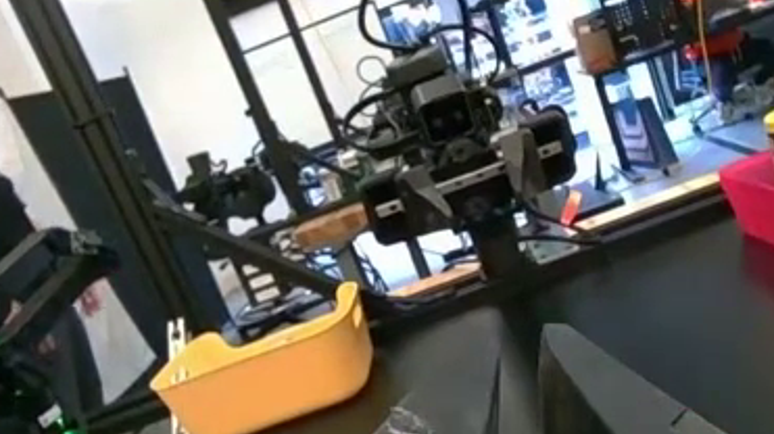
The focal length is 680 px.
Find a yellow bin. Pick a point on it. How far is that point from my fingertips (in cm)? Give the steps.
Where the fingertips would meet: pixel (533, 359), depth ≈ 10.9 cm
Yellow bin: pixel (234, 391), depth ≈ 62.5 cm
Ahead = object depth − fingertip depth = 62.5 − 10.9 = 51.6 cm
Right of the fingertips ≈ -22.5 cm
Down from the fingertips ≈ 11.7 cm
Distance = √(ahead² + right² + down²) = √(51.6² + (-22.5)² + 11.7²) = 57.5 cm
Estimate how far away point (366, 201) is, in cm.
58.8
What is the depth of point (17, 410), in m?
0.80
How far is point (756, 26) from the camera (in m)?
4.41
